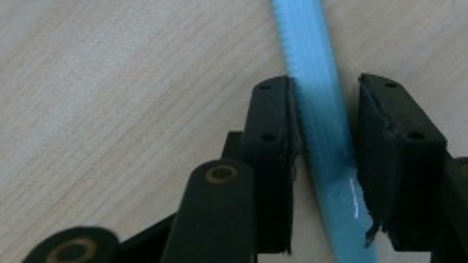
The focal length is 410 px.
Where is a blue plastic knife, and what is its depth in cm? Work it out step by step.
Pixel: (289, 4)
Edges: (295, 83), (337, 73)
Span in pixels = sqrt((337 - 295)**2 + (83 - 73)**2) = 43 px
Real span ~ 1.1 cm
Depth = focal length * real span / span in pixels = 410 * 1.1 / 43 = 10.5 cm
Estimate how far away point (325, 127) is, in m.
0.094
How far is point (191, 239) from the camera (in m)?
0.053
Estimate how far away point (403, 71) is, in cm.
11.0
